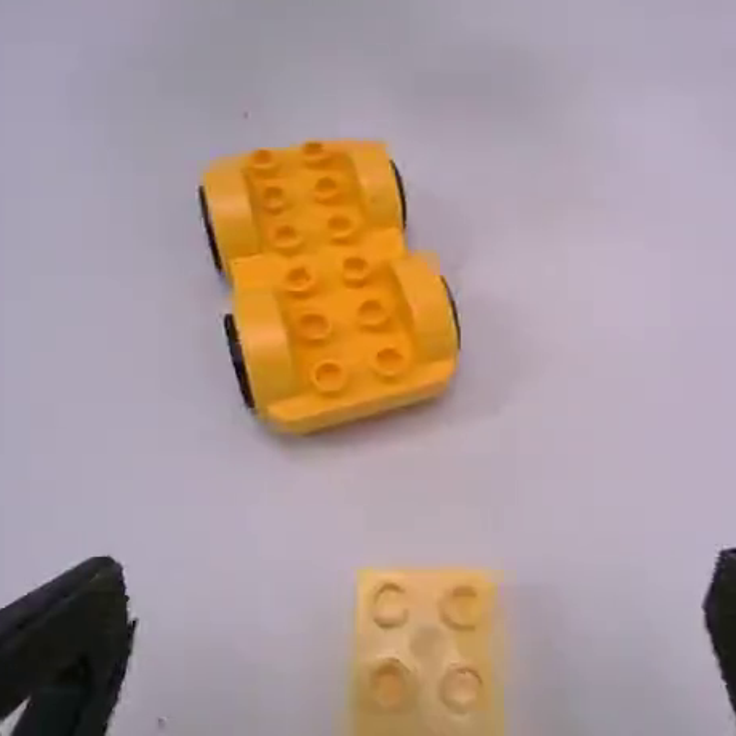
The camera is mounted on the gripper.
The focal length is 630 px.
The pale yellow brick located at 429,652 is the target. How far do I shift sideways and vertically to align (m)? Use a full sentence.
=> In its own frame, the gripper should go toward the pale yellow brick located at 429,652 by 0.002 meters to the right and 0.044 meters down.
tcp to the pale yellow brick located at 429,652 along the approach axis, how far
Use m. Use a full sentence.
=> The fingertips would come level with the pale yellow brick located at 429,652 after a forward move of 0.025 meters.
